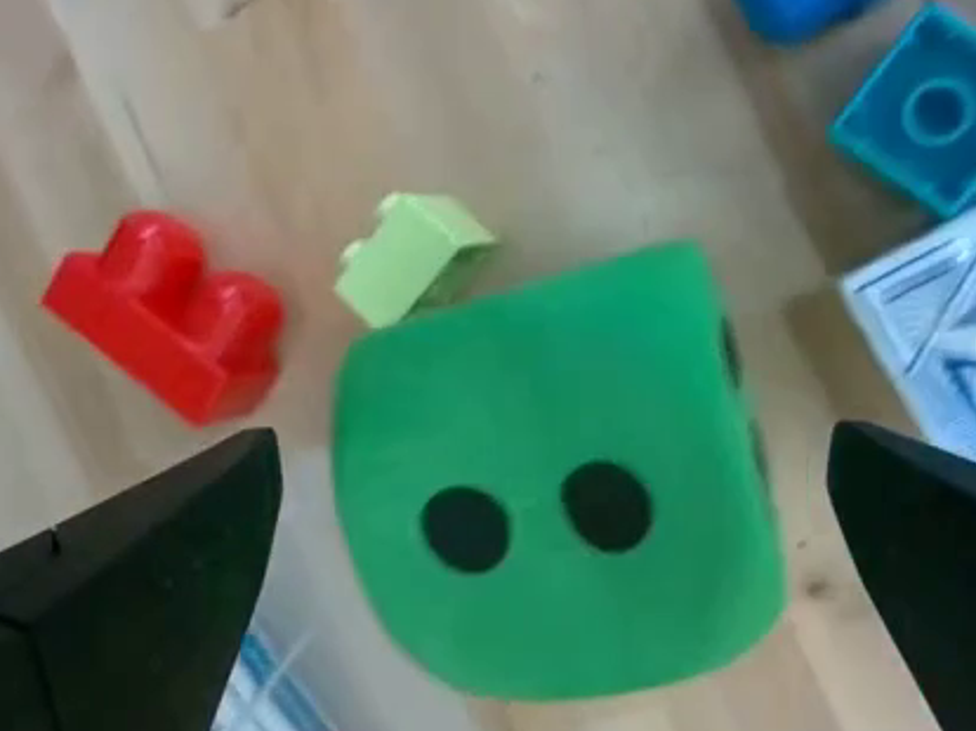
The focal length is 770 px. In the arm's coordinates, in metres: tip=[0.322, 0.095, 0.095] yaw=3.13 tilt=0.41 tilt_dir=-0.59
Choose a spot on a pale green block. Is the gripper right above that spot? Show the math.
Pale green block: at (406, 267)
Where the gripper would land: (611, 426)
Offset right in the image ≈ -0.060 m
Offset up in the image ≈ 0.023 m
Image right, in the arm's axes = (cos(yaw), sin(yaw)) = (cos(3.13), sin(3.13)) = (-1.000, 0.012)
Image up, in the arm's axes = (-sin(yaw), cos(yaw)) = (-0.012, -1.000)
Move = offset right × image right + offset up × image up = -0.060 × (-1.000, 0.012) + 0.023 × (-0.012, -1.000) = (0.060, -0.024) m
Goal = tip + move = (0.322, 0.095) + (0.060, -0.024) = (0.382, 0.071) m
Length of the move = √(0.060² + (-0.024)²) = 0.065 m
Lined up (within 0.02 m)? 0.065 ≥ 0.02, so no
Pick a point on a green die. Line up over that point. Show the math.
Green die: at (555, 505)
Where the gripper would land: (611, 426)
Offset right in the image ≈ -0.010 m
Offset up in the image ≈ -0.015 m
Image right, in the arm's axes = (cos(yaw), sin(yaw)) = (cos(3.13), sin(3.13)) = (-1.000, 0.012)
Image up, in the arm's axes = (-sin(yaw), cos(yaw)) = (-0.012, -1.000)
Move = offset right × image right + offset up × image up = -0.010 × (-1.000, 0.012) + (-0.015) × (-0.012, -1.000) = (0.010, 0.015) m
Goal = tip + move = (0.322, 0.095) + (0.010, 0.015) = (0.332, 0.110) m
Length of the move = √(0.010² + 0.015²) = 0.018 m
Already lined up (within 0.02 m)? 0.018 < 0.02, so yes
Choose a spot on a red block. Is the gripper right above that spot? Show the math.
Red block: at (182, 321)
Where the gripper would land: (611, 426)
Offset right in the image ≈ -0.133 m
Offset up in the image ≈ 0.006 m
Image right, in the arm's axes = (cos(yaw), sin(yaw)) = (cos(3.13), sin(3.13)) = (-1.000, 0.012)
Image up, in the arm's axes = (-sin(yaw), cos(yaw)) = (-0.012, -1.000)
Move = offset right × image right + offset up × image up = -0.133 × (-1.000, 0.012) + 0.006 × (-0.012, -1.000) = (0.133, -0.008) m
Goal = tip + move = (0.322, 0.095) + (0.133, -0.008) = (0.455, 0.087) m
Length of the move = √(0.133² + (-0.008)²) = 0.133 m
Lined up (within 0.02 m)? 0.133 ≥ 0.02, so no
